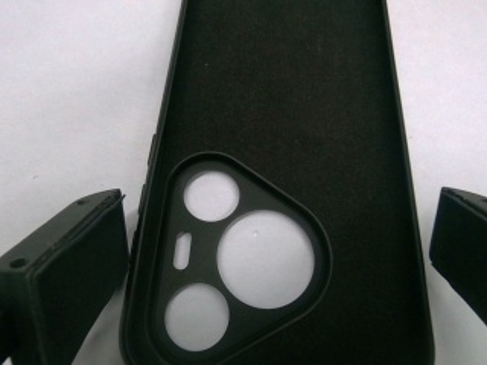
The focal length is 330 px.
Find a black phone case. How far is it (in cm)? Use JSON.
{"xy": [280, 102], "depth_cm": 11.7}
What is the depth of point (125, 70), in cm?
11.9
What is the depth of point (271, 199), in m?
0.105
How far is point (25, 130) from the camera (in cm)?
10.9
